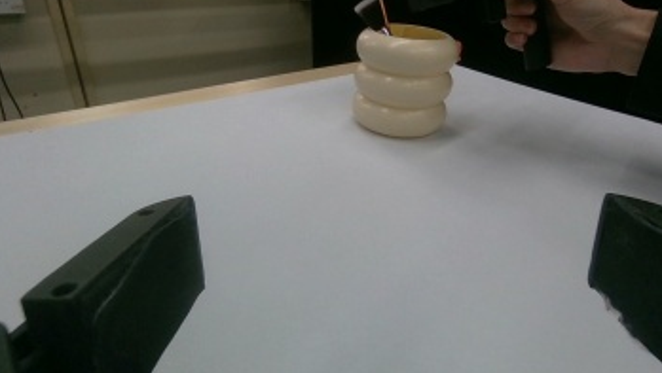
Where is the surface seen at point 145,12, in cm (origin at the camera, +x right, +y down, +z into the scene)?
(-64.1, -60.4, 144.8)

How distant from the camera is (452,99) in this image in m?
0.549

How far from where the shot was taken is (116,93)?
149.9 centimetres

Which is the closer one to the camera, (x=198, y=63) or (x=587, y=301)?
(x=587, y=301)

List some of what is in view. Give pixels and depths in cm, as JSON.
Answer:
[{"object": "cup", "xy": [403, 78], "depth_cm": 39.0}]

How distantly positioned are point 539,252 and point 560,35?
22.9cm

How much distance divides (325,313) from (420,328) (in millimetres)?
51

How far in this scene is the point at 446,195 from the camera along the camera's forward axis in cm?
33.1

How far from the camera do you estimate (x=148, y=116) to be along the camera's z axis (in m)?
0.435

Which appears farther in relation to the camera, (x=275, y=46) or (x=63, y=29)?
(x=275, y=46)

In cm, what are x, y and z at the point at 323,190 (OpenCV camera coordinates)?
(-0.6, 0.3, 32.9)

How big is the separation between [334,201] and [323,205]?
0.011 meters

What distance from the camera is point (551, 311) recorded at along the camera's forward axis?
0.229 metres

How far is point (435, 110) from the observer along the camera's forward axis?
0.415 meters

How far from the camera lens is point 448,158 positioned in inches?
15.47

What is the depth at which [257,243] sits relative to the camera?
27.0 centimetres

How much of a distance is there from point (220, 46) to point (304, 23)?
445mm

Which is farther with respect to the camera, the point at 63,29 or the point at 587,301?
the point at 63,29
